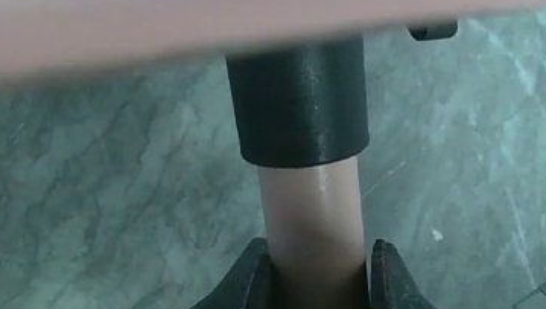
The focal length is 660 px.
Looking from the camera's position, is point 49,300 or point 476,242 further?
point 476,242

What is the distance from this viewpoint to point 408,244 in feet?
0.943

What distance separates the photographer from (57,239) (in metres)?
0.228

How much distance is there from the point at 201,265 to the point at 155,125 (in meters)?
0.054

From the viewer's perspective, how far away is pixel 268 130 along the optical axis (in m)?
0.111

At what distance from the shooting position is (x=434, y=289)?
29.0 cm

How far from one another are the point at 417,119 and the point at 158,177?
0.123 metres

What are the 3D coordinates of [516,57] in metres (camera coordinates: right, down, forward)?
(0.127, -0.051, 0.332)

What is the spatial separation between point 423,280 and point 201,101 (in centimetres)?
12.6

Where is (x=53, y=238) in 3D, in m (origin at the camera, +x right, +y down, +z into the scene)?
(-0.071, 0.028, 0.228)

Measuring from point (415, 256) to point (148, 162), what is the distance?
124mm

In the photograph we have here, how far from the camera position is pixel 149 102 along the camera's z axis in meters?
0.247

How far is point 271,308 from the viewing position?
0.330 ft

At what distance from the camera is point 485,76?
32.0 cm

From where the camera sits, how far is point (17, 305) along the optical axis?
220mm

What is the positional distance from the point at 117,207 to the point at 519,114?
206 mm

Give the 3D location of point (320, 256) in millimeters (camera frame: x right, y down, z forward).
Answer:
(9, 18, 115)

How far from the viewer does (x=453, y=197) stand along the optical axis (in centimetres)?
30.3

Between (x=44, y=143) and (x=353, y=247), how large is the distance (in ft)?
0.480
